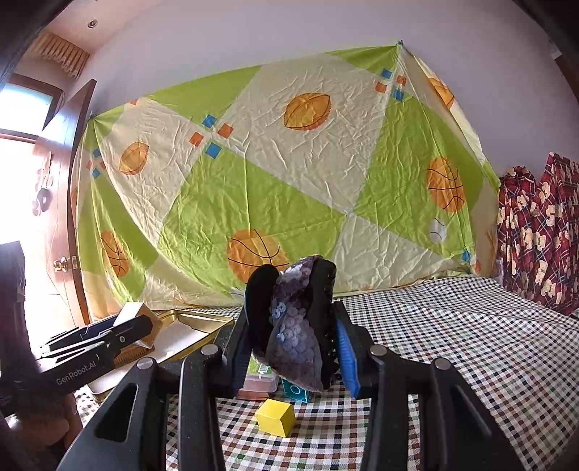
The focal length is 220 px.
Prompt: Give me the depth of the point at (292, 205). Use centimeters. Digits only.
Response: 52.6

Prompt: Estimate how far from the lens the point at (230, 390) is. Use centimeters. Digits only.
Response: 6.4

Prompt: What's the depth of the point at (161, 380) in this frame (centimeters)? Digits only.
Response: 6.1

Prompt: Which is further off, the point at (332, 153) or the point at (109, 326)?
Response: point at (332, 153)

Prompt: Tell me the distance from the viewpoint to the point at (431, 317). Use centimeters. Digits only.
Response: 33.7

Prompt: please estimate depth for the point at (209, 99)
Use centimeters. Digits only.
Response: 51.8

